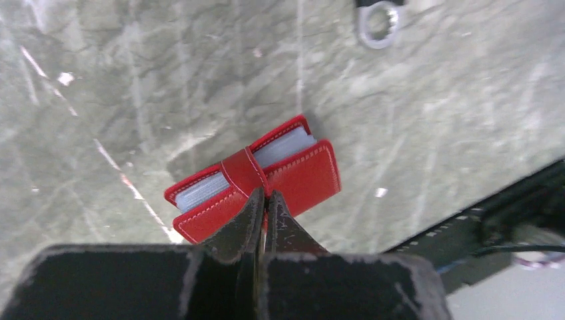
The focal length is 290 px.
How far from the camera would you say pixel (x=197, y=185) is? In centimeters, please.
About 17.9 cm from the camera.
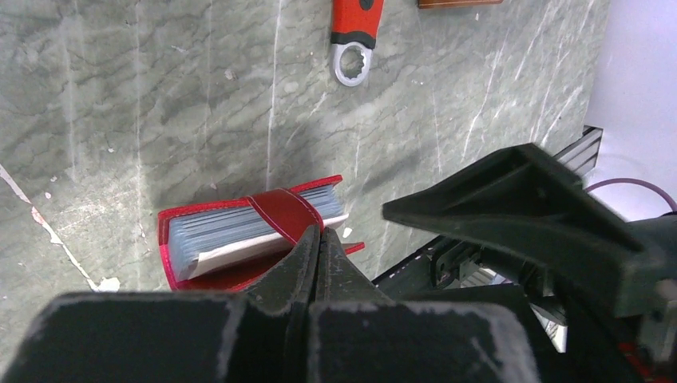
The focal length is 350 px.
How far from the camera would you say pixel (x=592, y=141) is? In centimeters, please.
About 53.7 cm from the camera.
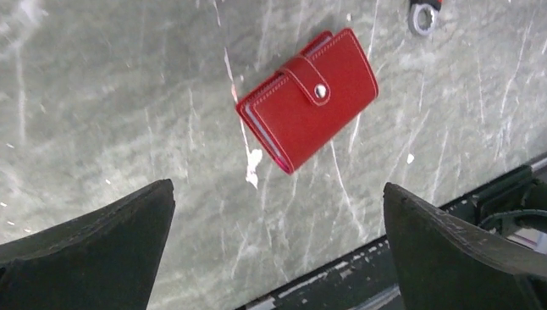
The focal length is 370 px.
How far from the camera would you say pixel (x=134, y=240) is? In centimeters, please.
About 11.6 cm from the camera.
